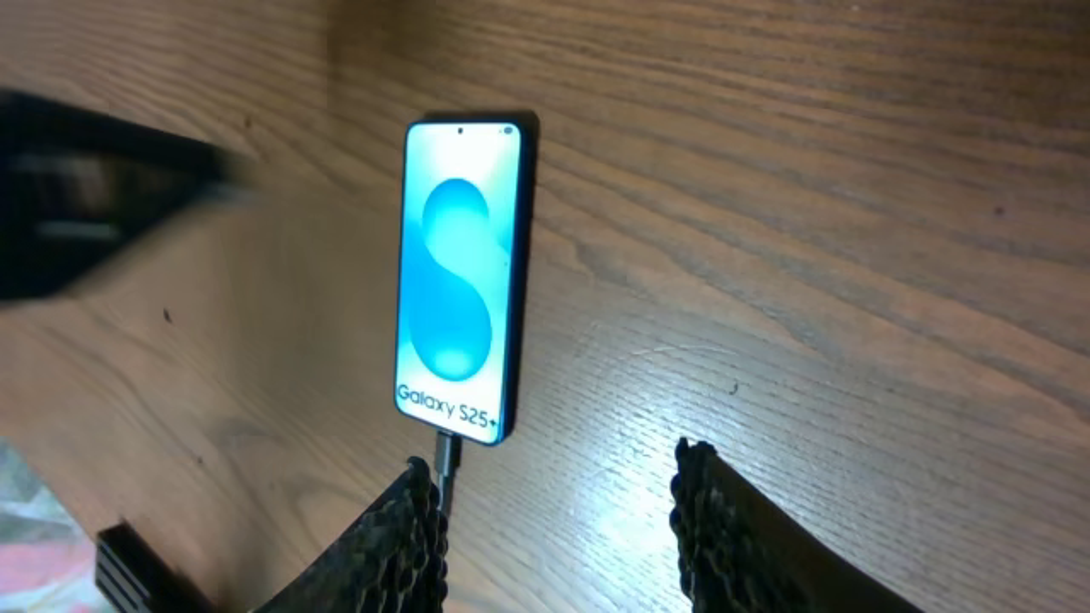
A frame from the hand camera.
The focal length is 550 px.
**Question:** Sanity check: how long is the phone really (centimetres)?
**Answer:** 15.9 cm

